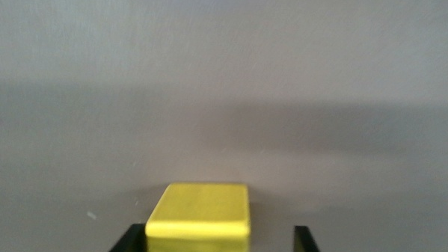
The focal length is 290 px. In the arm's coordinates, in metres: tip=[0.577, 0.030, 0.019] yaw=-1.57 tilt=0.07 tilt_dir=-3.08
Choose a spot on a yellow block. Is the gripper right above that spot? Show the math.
Yellow block: pixel (199, 243)
Spot straight below the gripper: (222, 236)
Gap right in the image ≈ -0.009 m
Gap up in the image ≈ 0.013 m (measured in the arm's xy plane; from this camera angle, the point appears below the landing spot)
Image right, in the arm's axes = (cos(yaw), sin(yaw)) = (cos(-1.57), sin(-1.57)) = (0.001, -1.000)
Image up, in the arm's axes = (-sin(yaw), cos(yaw)) = (1.000, 0.001)
Move = gap right * image right + gap up * image up = -0.009 * (0.001, -1.000) + 0.013 * (1.000, 0.001) = (0.013, 0.009) m
New position = tip + move = (0.577, 0.030) + (0.013, 0.009) = (0.590, 0.039) m
Distance to move = sqrt(0.013^2 + 0.009^2) = 0.016 m
Lined up (within 0.02 m)? 0.016 < 0.02, so yes
